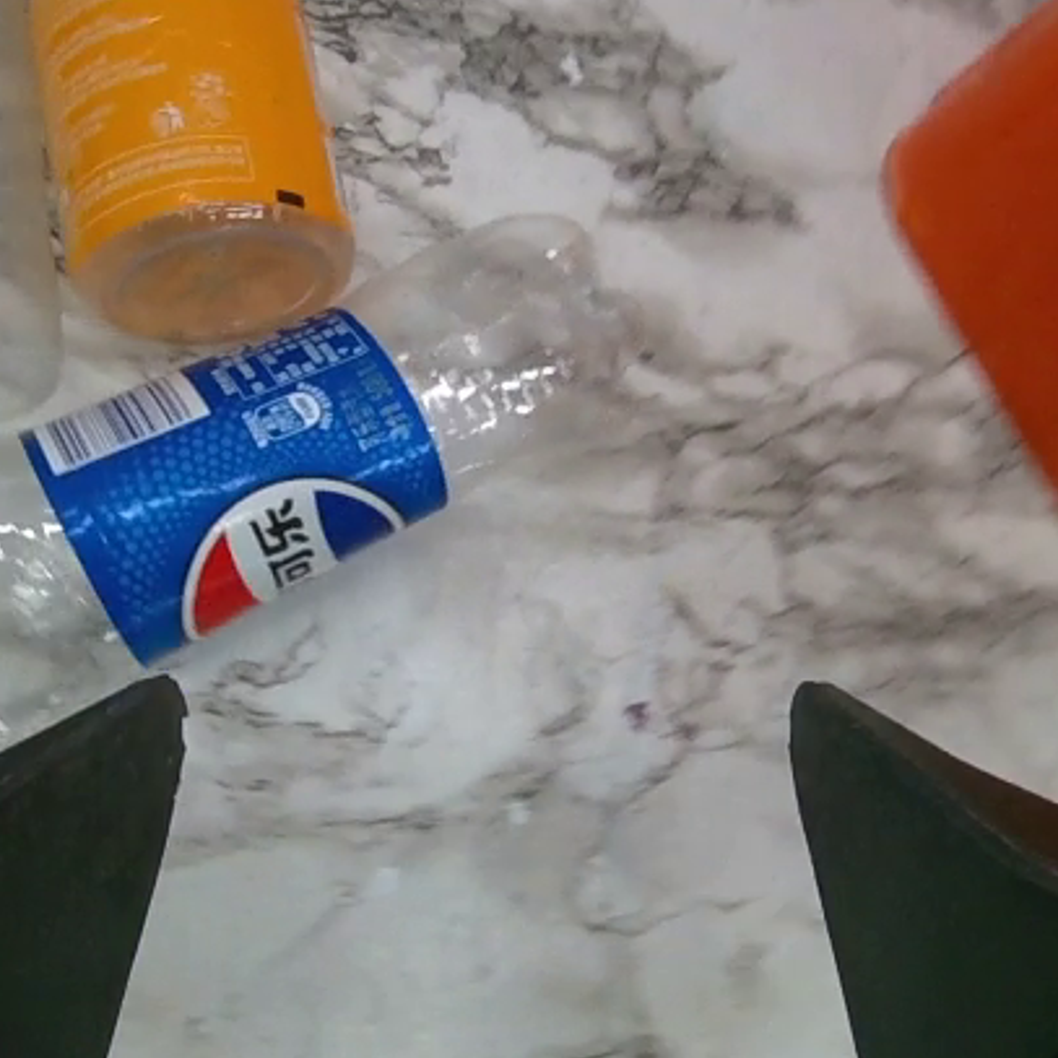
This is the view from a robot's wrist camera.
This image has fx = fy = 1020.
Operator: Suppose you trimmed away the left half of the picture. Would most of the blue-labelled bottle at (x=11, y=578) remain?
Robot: no
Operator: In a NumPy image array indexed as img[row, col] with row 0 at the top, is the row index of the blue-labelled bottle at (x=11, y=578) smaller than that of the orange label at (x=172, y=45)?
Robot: no
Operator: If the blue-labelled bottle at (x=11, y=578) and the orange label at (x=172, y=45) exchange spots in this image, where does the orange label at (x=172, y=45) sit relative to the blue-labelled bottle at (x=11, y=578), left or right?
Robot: left
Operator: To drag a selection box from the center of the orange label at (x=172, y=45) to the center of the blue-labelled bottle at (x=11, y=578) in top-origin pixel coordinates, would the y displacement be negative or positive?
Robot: positive
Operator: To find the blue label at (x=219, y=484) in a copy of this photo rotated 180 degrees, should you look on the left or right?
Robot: right
